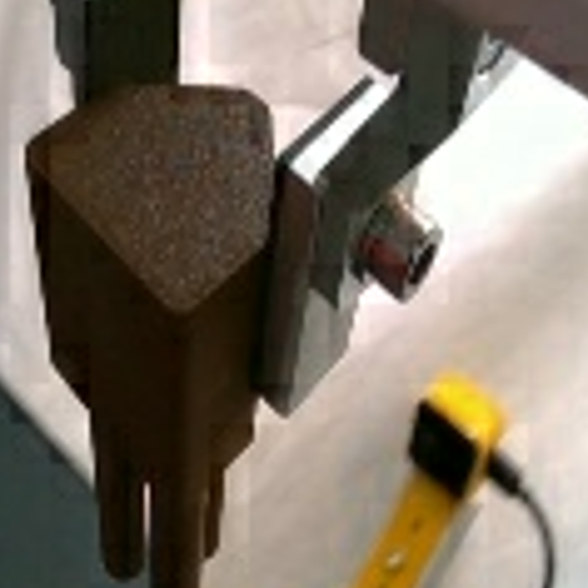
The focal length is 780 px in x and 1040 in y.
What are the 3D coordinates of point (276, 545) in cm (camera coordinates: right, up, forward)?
(-1.2, -13.4, 55.1)

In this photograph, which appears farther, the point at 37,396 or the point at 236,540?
the point at 37,396

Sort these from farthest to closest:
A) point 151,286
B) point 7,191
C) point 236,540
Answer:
point 7,191 → point 236,540 → point 151,286

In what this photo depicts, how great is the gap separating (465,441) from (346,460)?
0.373ft

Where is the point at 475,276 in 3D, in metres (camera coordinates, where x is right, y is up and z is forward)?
(0.119, 0.007, 0.554)

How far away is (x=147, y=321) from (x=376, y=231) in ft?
0.112

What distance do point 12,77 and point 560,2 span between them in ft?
2.533

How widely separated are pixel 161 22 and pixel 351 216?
0.172 feet

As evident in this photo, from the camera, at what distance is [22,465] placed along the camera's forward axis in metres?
0.518

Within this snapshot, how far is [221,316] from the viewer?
0.116m

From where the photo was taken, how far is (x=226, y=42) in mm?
707

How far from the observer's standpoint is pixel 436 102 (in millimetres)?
103

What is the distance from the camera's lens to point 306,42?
68.4 cm

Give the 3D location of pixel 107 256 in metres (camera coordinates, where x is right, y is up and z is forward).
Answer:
(-0.028, 0.004, 0.118)

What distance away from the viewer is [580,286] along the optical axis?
53.5 centimetres

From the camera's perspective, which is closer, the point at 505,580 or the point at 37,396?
the point at 505,580

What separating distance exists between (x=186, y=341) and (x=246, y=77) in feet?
1.965

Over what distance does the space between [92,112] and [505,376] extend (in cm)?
44.2

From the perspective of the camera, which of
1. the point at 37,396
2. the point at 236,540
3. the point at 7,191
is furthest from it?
the point at 7,191

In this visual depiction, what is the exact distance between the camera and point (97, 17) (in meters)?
0.128

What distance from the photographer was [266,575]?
54.9 cm

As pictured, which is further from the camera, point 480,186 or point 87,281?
point 480,186

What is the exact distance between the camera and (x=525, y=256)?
548mm
